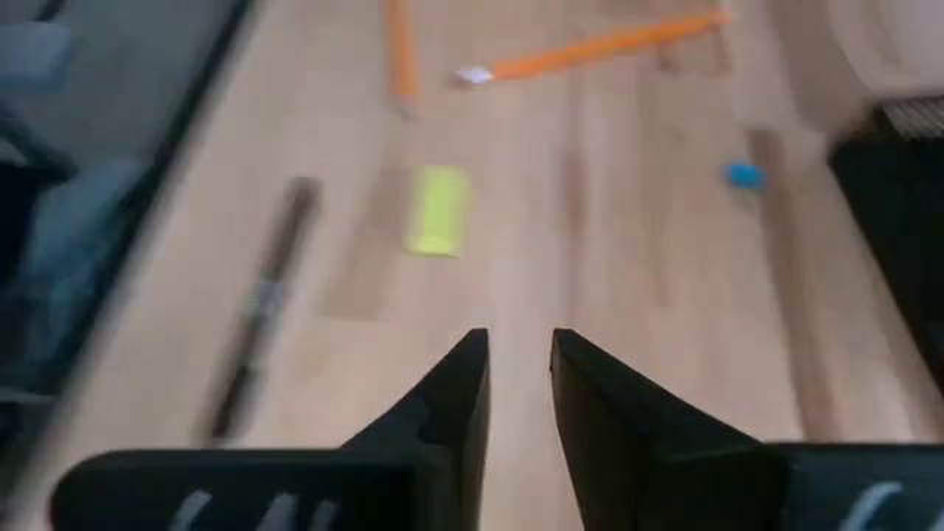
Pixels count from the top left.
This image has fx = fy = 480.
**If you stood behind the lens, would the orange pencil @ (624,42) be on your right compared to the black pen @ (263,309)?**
yes

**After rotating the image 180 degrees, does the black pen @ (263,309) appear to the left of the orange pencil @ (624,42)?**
no

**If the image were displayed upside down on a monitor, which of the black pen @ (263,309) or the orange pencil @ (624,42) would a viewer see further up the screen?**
the black pen

